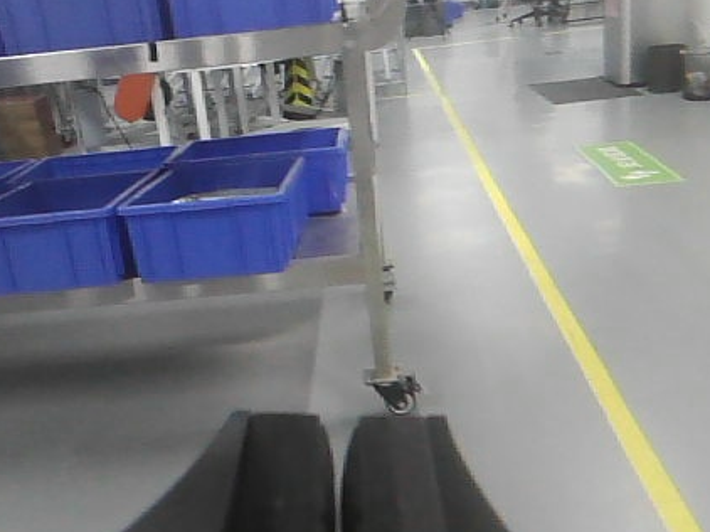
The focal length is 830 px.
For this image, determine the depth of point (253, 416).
Approximately 0.4 ft.
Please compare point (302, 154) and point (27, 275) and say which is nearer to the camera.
Point (27, 275), it seems.
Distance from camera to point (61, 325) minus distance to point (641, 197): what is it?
Estimated -2.1 ft.
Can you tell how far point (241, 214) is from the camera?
Maybe 5.7 ft.
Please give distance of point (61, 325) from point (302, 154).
Around 3.5 ft, point to point.
